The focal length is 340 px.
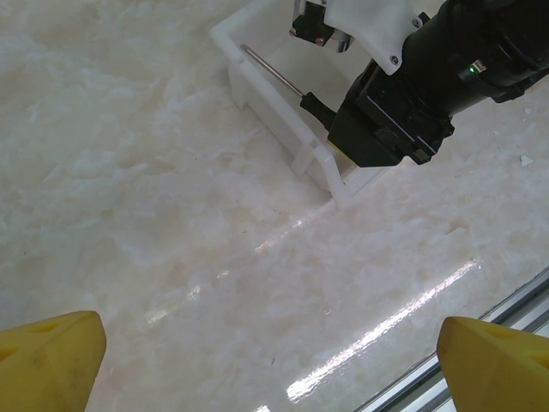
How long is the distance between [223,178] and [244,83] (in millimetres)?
90

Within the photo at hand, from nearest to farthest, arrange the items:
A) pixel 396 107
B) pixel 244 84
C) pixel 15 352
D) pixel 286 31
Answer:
1. pixel 15 352
2. pixel 396 107
3. pixel 244 84
4. pixel 286 31

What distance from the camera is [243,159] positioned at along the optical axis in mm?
335

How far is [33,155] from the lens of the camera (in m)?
0.32

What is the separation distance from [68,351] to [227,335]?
24.6cm

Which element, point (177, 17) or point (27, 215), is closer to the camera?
point (27, 215)

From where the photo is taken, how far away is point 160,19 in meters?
0.35

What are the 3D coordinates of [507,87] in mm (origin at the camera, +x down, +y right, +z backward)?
(-66, 129, -181)

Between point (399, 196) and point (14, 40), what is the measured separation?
418mm

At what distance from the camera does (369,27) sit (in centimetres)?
19.4

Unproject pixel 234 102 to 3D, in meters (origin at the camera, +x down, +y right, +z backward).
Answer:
(-0.108, -0.035, -0.343)

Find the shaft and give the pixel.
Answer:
[270, 69]

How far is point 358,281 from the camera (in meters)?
0.33

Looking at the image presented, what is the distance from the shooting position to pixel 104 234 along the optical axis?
0.31m

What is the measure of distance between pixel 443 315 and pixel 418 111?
0.712 feet

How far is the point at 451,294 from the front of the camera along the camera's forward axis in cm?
33.0

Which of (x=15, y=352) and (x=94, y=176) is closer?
(x=15, y=352)

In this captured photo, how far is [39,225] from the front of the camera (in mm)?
311
